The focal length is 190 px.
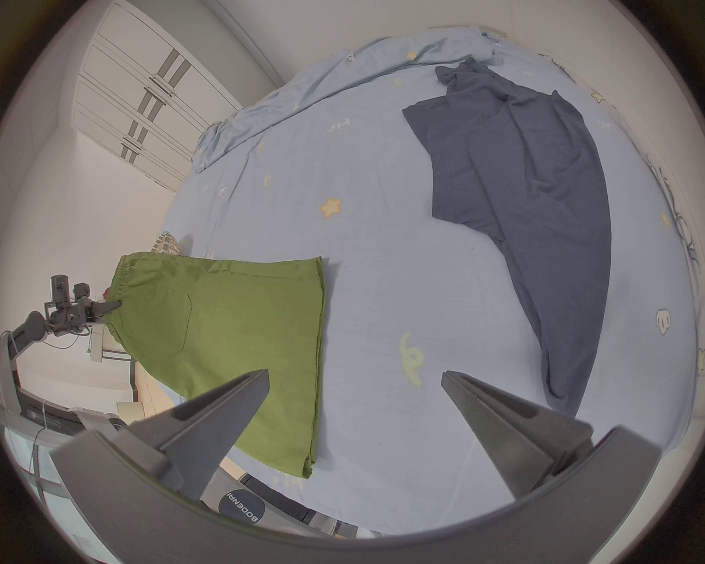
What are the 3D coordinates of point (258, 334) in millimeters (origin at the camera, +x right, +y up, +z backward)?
(-134, -75, -250)

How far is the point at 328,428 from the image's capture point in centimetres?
18.2

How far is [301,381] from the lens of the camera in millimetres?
206

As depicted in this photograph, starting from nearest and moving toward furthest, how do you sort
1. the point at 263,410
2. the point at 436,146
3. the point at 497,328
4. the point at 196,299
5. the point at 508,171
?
the point at 497,328
the point at 508,171
the point at 263,410
the point at 436,146
the point at 196,299

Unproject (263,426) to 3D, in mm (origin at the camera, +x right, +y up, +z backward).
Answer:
(-118, -192, -202)

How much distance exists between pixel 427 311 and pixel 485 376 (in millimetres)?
85

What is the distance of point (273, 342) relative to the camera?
0.779ft

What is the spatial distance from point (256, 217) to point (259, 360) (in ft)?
0.890

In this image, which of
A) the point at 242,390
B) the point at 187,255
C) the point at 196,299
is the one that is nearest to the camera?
the point at 242,390

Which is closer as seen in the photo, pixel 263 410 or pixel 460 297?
pixel 460 297

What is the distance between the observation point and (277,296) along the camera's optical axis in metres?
0.255

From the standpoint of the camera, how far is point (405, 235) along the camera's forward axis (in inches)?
8.48

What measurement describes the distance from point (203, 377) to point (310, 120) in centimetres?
63.6

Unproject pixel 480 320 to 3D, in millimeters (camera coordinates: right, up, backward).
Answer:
(123, -37, -160)

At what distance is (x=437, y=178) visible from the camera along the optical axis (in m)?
0.218

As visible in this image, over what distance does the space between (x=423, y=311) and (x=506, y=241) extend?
0.112 m

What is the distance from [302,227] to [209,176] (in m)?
0.711

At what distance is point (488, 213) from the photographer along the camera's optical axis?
172 millimetres

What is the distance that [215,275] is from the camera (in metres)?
0.323

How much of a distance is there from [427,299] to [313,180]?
280 mm

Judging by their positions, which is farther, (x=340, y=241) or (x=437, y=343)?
(x=340, y=241)

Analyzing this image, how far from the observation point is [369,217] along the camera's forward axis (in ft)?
0.794
